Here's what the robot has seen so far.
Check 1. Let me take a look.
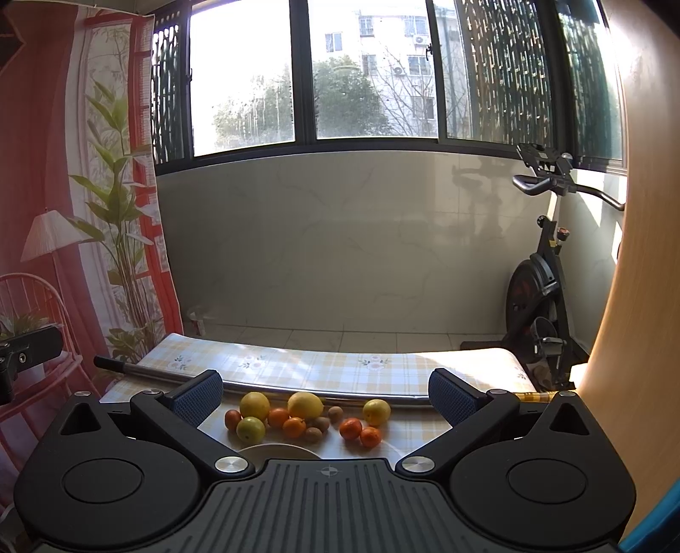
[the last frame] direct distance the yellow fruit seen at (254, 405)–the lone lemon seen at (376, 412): 210 mm.
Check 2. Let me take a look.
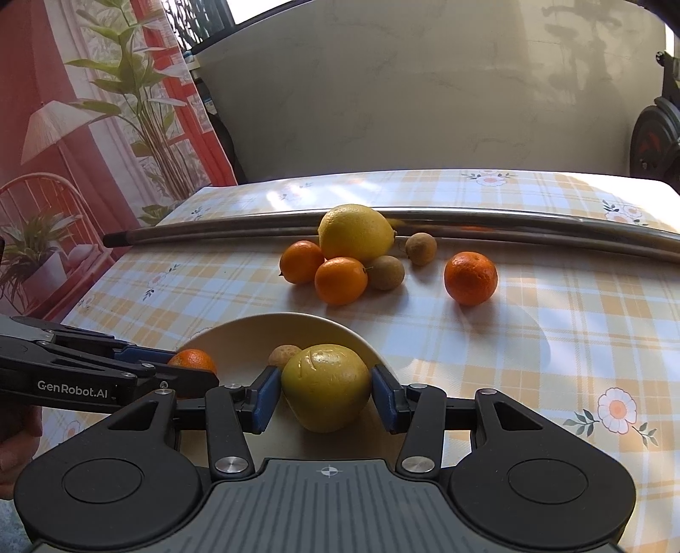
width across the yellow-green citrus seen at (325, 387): 37 mm.
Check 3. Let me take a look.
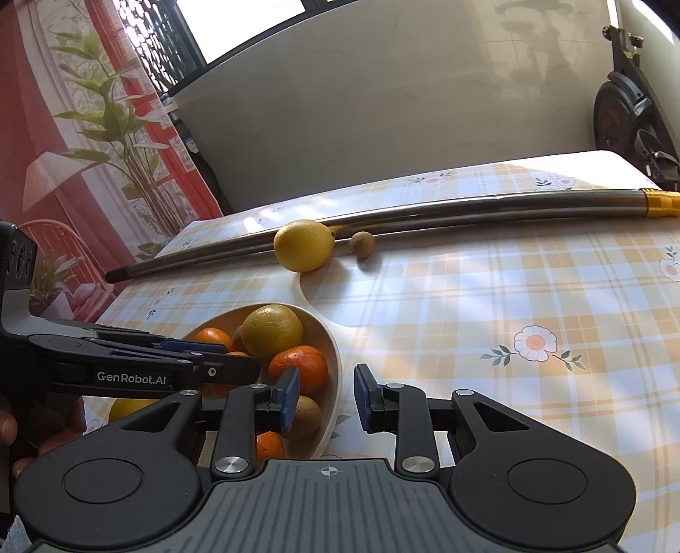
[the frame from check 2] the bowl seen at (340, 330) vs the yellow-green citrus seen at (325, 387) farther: The bowl.
